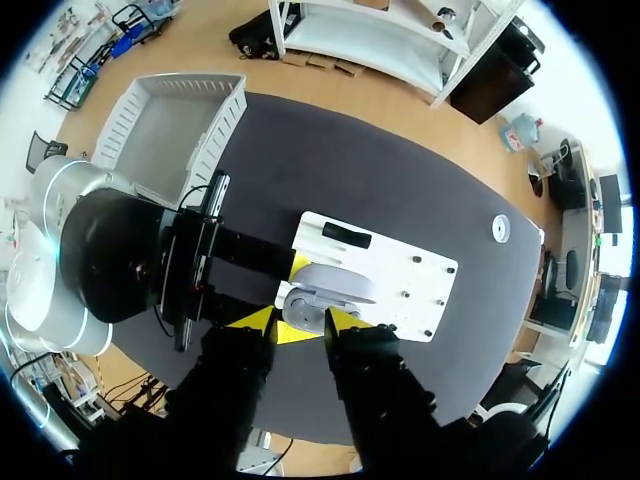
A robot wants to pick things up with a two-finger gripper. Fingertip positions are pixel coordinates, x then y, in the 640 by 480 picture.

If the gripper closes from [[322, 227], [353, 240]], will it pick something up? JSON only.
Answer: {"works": false, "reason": "finger_hits_object"}

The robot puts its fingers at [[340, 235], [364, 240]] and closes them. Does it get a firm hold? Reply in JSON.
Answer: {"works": false, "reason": "too_narrow"}

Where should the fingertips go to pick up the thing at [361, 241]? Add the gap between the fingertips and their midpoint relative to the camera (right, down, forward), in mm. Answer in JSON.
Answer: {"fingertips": [[340, 249], [348, 222]], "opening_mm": 42, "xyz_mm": [54, 4, 309]}

